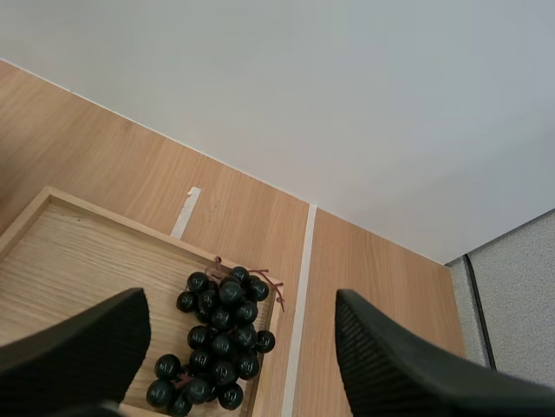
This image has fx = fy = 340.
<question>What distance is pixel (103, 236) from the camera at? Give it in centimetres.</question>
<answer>33.3 centimetres.</answer>
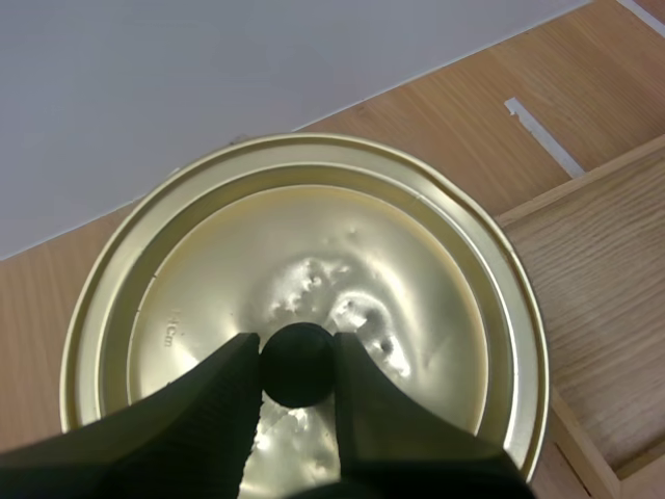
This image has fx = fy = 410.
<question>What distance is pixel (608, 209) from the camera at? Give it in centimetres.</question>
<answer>27.8 centimetres.</answer>
